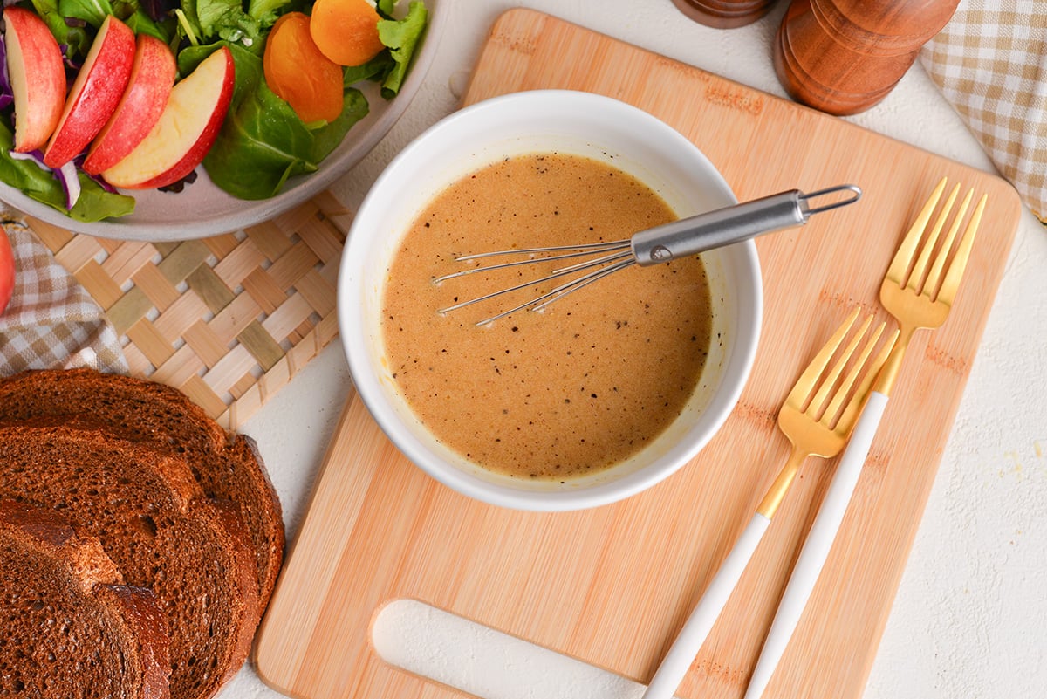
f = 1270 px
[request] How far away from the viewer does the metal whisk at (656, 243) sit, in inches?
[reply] 15.6 in
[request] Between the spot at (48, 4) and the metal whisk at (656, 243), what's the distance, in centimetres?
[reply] 25.6 cm
